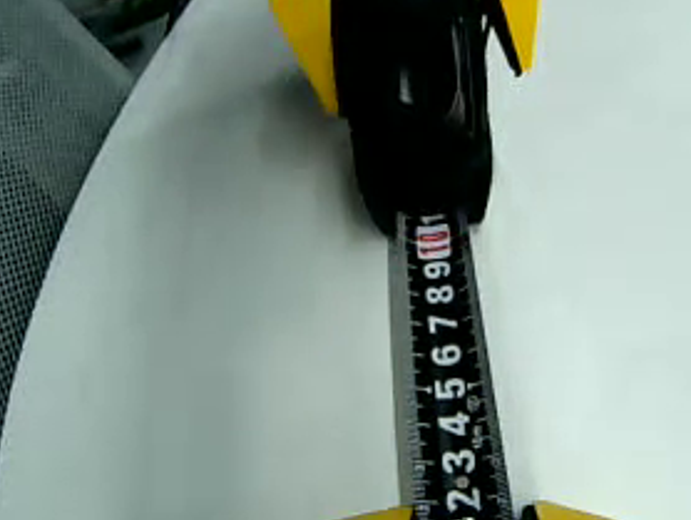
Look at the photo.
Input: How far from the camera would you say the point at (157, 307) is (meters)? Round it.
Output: Close to 0.19 m.
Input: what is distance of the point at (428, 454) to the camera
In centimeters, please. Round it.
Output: I'd estimate 12 cm.
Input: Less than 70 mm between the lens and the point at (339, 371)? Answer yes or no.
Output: no
